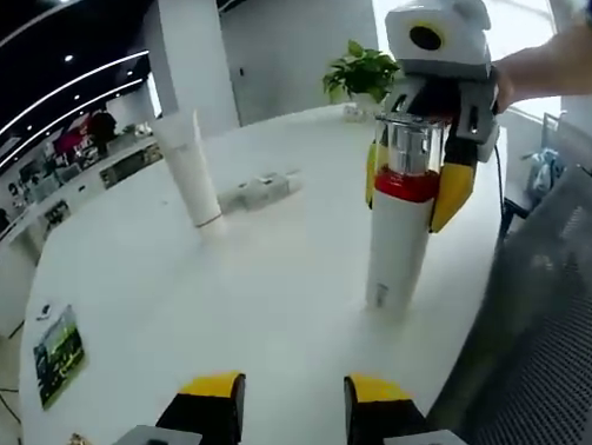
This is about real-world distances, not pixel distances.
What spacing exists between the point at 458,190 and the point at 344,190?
30.1 centimetres

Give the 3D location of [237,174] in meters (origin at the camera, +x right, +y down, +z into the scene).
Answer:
(-0.140, -0.117, 0.580)

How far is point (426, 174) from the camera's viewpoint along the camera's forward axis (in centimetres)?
13.8

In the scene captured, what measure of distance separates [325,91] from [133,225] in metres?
0.979

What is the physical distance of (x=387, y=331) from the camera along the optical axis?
0.630ft

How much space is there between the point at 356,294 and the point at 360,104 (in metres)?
0.935

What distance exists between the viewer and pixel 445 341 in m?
0.170

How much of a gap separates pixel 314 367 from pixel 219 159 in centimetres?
69.7

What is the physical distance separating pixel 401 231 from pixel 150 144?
256.8cm

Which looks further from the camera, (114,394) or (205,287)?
(205,287)

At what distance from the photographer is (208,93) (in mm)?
2430

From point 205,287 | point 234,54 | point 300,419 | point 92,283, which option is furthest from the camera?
point 234,54

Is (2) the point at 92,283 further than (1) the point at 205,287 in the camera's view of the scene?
Yes

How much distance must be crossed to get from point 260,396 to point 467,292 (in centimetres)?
22.6

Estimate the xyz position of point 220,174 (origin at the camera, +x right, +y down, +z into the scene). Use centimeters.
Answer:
(-18.9, -12.4, 60.4)

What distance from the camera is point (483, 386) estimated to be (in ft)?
0.408

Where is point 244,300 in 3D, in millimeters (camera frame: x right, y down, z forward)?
(-55, 81, 247)

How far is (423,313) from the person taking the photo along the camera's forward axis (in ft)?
0.656

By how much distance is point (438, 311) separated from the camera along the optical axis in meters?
0.198

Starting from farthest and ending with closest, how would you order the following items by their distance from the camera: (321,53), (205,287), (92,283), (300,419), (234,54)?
(234,54)
(321,53)
(92,283)
(205,287)
(300,419)

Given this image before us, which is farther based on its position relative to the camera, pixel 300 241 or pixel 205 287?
pixel 300 241

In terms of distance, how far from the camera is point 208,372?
0.584 feet

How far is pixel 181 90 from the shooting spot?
7.220 ft
